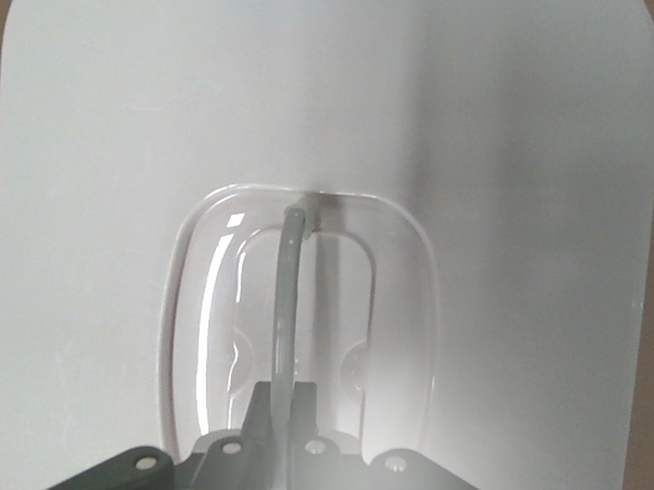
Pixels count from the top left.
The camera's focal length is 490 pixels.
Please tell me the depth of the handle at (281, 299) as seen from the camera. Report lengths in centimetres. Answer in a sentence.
The handle at (281, 299) has a depth from the camera of 17.7 cm.

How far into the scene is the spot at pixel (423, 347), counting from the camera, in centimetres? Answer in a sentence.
Relative to the camera, the spot at pixel (423, 347) sits at a depth of 21.5 cm.

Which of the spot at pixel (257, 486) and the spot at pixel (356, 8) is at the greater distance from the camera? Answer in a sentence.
Of the spot at pixel (257, 486) and the spot at pixel (356, 8), the one sitting further away is the spot at pixel (356, 8).

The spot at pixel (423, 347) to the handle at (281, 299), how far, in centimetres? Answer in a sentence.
The handle at (281, 299) lies at a distance from the spot at pixel (423, 347) of about 7.4 cm.

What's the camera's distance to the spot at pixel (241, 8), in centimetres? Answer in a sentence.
Along the camera's viewing axis, the spot at pixel (241, 8) is 20.7 cm out.

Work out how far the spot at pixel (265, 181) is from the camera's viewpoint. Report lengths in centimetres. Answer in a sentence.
Looking through the camera, the spot at pixel (265, 181) is about 22.4 cm away.

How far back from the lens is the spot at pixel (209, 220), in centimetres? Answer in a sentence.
The spot at pixel (209, 220) sits 22.2 cm from the camera.

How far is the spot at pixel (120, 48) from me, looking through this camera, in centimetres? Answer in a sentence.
The distance between the camera and the spot at pixel (120, 48) comes out to 21.0 cm.

